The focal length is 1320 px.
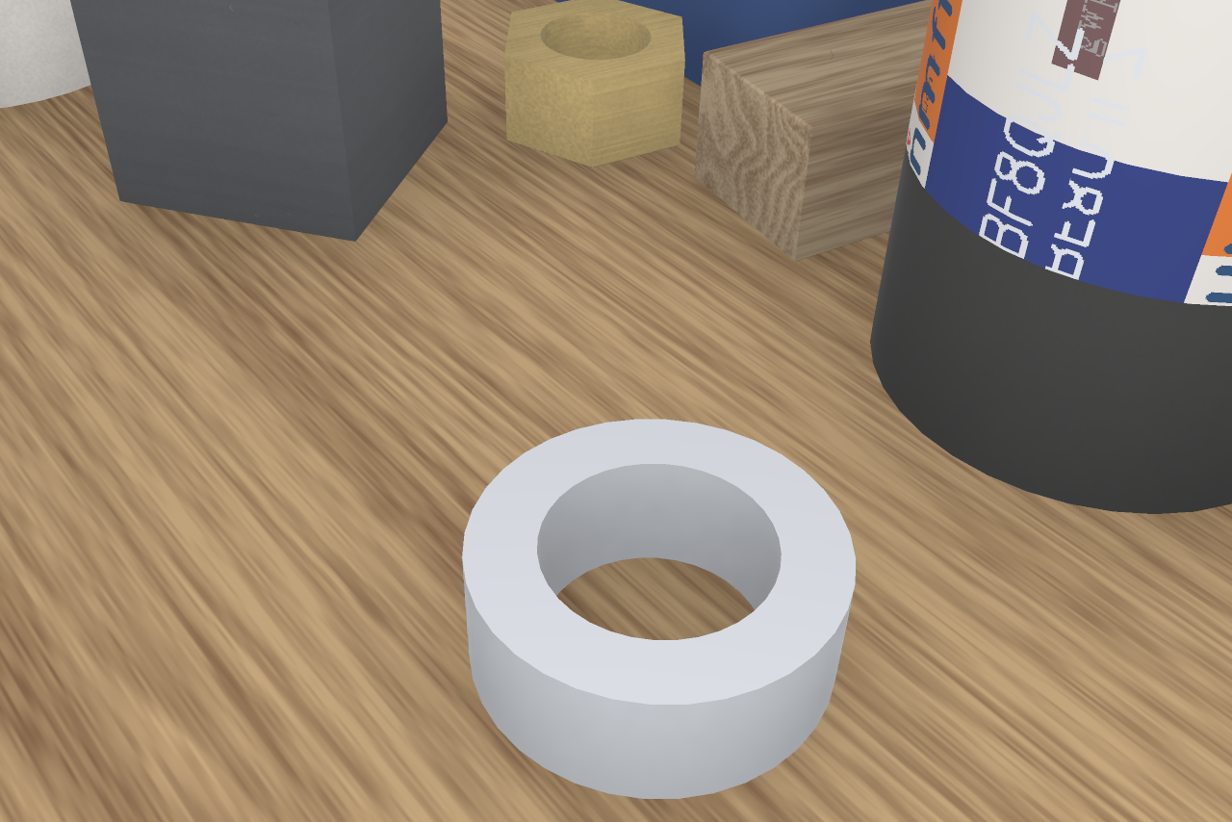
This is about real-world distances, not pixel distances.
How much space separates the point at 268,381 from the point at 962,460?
11.8cm

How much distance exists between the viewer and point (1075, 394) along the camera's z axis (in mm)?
197

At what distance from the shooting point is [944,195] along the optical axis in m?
0.199

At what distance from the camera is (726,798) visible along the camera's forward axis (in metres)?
0.166

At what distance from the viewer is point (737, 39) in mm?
302

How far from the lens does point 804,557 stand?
0.172 meters

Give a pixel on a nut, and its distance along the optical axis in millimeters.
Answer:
[594, 92], 275 millimeters

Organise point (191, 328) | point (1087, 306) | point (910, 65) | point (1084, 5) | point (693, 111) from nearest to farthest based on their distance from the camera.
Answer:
point (1084, 5)
point (1087, 306)
point (191, 328)
point (910, 65)
point (693, 111)

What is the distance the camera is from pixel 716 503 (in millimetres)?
187

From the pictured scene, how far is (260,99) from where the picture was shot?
0.246m

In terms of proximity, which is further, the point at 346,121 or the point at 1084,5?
the point at 346,121

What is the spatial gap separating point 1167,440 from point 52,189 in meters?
0.219

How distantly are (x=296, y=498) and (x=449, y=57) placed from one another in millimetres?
157

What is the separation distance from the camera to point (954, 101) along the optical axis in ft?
0.628

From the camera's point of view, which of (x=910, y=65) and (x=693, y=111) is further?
(x=693, y=111)

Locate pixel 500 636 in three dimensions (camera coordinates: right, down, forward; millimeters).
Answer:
(-14, 27, 161)

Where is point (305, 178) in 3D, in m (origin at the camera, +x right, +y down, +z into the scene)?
(-0.060, -0.045, 0.254)

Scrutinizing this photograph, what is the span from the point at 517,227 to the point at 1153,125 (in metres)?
0.132
